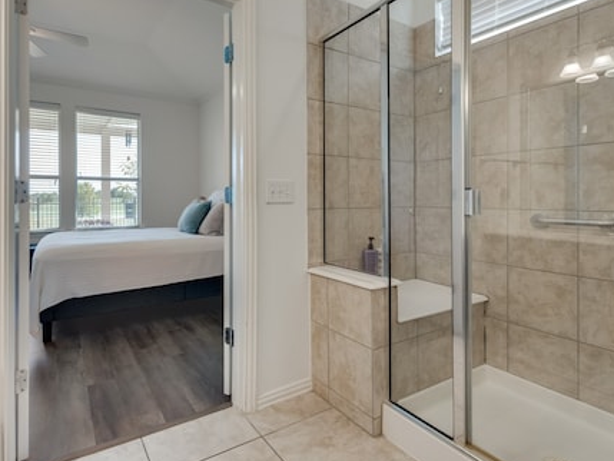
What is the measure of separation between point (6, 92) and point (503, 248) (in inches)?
94.1

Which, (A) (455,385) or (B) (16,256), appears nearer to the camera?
(B) (16,256)

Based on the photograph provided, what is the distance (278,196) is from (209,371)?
1181 mm

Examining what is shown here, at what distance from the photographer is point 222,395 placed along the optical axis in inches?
78.4

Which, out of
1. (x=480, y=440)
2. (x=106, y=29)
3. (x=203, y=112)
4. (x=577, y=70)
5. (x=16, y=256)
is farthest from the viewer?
(x=203, y=112)

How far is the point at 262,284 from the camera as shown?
73.5 inches

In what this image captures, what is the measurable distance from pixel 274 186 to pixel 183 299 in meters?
1.83

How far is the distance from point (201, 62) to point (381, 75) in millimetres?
2805

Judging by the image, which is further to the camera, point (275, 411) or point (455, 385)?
point (275, 411)

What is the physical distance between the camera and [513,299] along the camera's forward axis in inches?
84.0

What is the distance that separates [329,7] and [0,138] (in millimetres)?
1750

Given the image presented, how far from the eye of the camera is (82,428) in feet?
5.48

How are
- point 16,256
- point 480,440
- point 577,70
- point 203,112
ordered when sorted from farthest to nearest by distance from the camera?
point 203,112 → point 577,70 → point 480,440 → point 16,256

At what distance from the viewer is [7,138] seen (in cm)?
118

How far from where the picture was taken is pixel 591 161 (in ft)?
6.08

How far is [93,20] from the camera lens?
2.93 meters

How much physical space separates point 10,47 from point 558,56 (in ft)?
8.08

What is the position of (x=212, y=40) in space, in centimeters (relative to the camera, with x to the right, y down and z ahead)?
(-94, -188, 339)

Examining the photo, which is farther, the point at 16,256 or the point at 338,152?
the point at 338,152

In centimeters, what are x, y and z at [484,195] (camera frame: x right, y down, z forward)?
(87, -18, 189)

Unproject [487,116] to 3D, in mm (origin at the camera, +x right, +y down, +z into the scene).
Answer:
(961, -624, 2010)

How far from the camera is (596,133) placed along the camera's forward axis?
183 centimetres

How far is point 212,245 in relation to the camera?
3.30 metres
